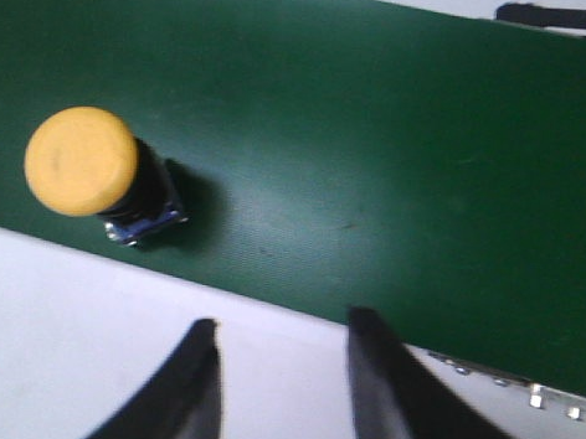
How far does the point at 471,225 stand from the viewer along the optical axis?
0.260 m

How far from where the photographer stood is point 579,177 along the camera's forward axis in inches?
10.12

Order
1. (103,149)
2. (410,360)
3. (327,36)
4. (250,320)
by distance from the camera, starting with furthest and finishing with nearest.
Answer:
(250,320)
(327,36)
(103,149)
(410,360)

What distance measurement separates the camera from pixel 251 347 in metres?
0.327

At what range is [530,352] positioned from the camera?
248 millimetres

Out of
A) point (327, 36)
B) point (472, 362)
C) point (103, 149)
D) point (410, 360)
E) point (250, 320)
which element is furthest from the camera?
point (250, 320)

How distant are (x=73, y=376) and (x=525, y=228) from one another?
240 millimetres

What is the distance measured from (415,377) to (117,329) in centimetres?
27.0

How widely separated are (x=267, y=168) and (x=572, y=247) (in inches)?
5.23

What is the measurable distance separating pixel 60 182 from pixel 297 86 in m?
0.122

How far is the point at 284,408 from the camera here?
0.318 metres

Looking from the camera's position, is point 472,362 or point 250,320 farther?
point 250,320

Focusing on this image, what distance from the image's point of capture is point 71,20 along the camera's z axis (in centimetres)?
29.1

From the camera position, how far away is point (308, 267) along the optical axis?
266 millimetres

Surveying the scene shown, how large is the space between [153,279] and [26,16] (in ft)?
0.489

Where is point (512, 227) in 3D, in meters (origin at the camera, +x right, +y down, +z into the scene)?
(0.092, 0.003, 0.258)

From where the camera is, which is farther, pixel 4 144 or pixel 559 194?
pixel 4 144

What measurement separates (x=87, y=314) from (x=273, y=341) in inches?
4.07

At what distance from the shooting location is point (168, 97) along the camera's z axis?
0.283 metres

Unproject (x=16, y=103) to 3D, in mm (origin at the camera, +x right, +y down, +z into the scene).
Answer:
(-131, -55, 287)

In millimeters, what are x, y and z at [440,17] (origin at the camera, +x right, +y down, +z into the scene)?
(67, -91, 274)

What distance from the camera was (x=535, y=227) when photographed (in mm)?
256

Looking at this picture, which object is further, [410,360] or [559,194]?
[559,194]
